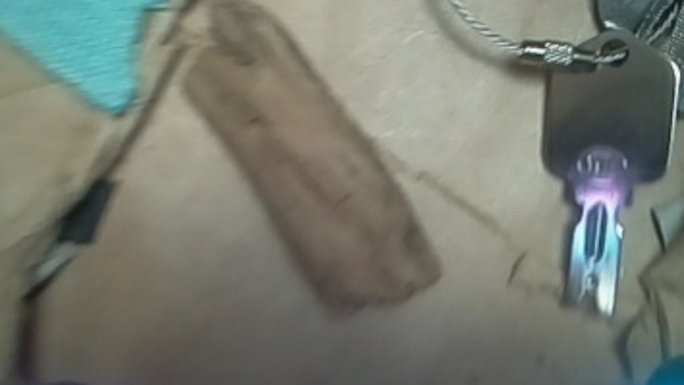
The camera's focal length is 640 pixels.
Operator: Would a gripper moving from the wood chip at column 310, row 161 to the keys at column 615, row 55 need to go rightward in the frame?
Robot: yes
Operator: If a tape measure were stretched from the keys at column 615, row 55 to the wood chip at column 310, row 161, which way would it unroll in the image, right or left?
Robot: left
